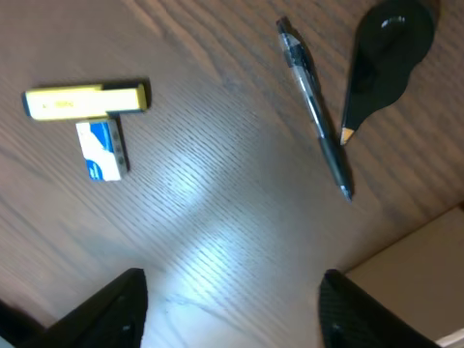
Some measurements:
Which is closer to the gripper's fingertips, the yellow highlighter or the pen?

pen

